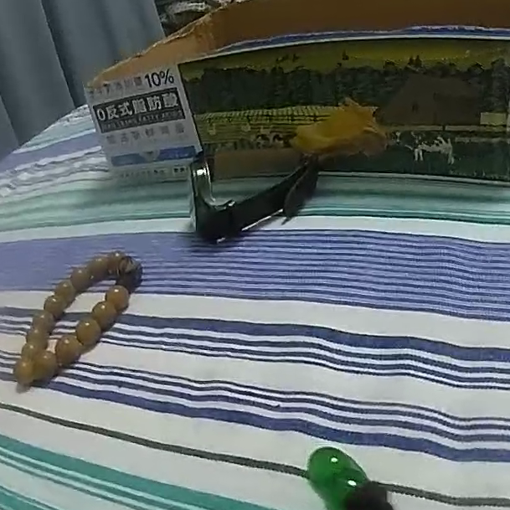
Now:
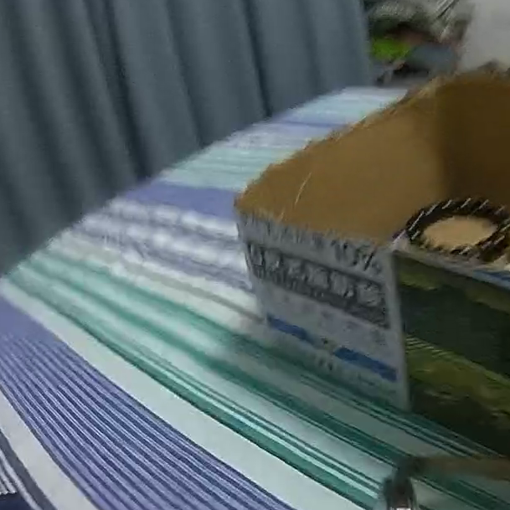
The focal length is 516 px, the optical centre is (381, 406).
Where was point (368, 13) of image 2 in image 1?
[163, 13]
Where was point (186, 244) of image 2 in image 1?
[45, 171]
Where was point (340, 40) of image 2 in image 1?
[138, 36]
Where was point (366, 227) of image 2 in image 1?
hidden
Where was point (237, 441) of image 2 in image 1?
[100, 224]
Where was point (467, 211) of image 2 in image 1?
hidden
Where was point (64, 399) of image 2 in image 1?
out of view
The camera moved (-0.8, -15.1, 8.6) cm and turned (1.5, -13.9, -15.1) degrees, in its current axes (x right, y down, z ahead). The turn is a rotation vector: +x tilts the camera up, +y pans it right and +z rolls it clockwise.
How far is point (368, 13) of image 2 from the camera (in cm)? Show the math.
Same point in image 1: (163, 13)
Lens distortion: too large to triangulate
Depth ≈ 170.0 cm
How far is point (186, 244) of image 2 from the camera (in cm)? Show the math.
Same point in image 1: (45, 171)
Lens distortion: too large to triangulate
Depth ≈ 34.0 cm
